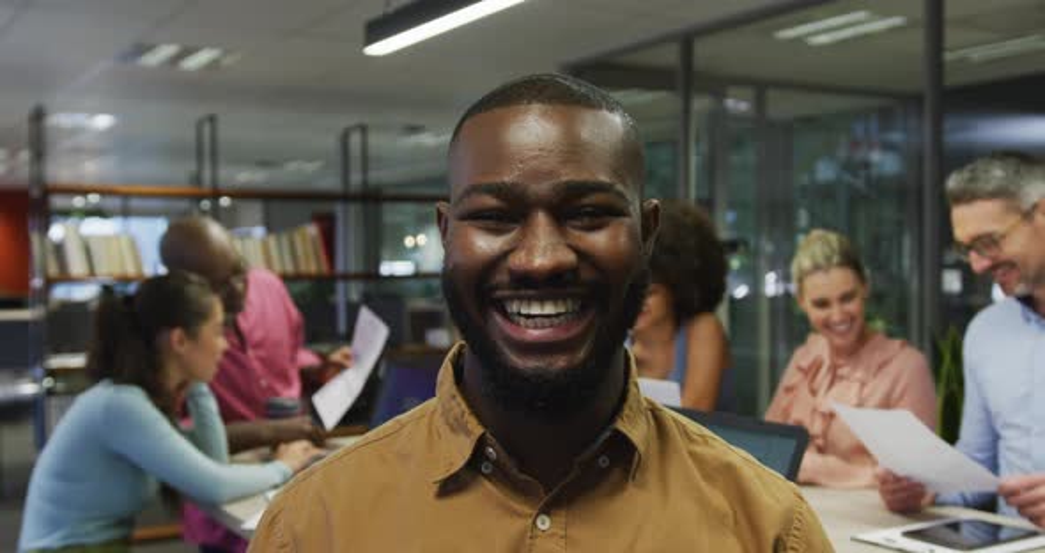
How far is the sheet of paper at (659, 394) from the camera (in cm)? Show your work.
Opposite edges: (639, 387), (680, 391)
True size: about 9.1 cm
Size in the image = sqrt((680 - 639)^2 + (391 - 387)^2) = 41 px
Focal length: about 1010 px
Distance = focal length * true size / size in the image = 1010 * 9.1 / 41 = 224.2 cm
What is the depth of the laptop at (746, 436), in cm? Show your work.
Opposite edges: (671, 406), (795, 481)
True size: about 26.4 cm
Size in the image = sqrt((795 - 671)^2 + (481 - 406)^2) = 145 px
Distance = focal length * true size / size in the image = 1010 * 26.4 / 145 = 183.9 cm
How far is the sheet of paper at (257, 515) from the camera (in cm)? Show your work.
Opposite edges: (272, 489), (246, 530)
True size: about 11.0 cm
Size in the image = sqrt((272 - 246)^2 + (530 - 489)^2) = 49 px
Distance = focal length * true size / size in the image = 1010 * 11.0 / 49 = 226.7 cm
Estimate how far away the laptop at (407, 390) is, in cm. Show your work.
Opposite edges: (442, 353), (372, 427)
True size: about 27.4 cm
Size in the image = sqrt((442 - 372)^2 + (427 - 353)^2) = 102 px
Distance = focal length * true size / size in the image = 1010 * 27.4 / 102 = 271.3 cm
